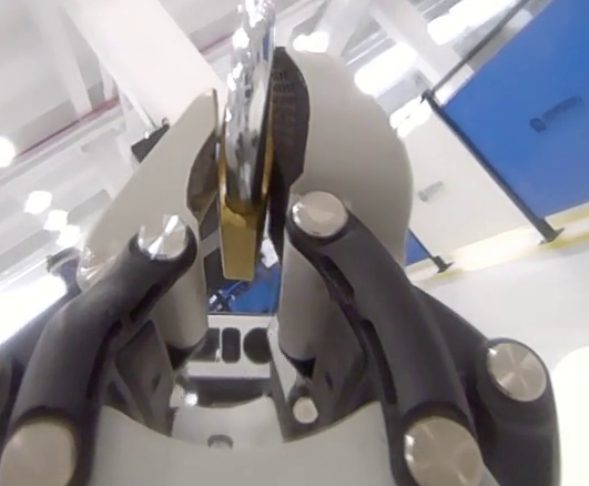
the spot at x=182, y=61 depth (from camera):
8.6 feet
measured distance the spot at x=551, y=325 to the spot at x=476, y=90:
4.4 feet
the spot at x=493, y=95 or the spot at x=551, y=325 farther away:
the spot at x=493, y=95
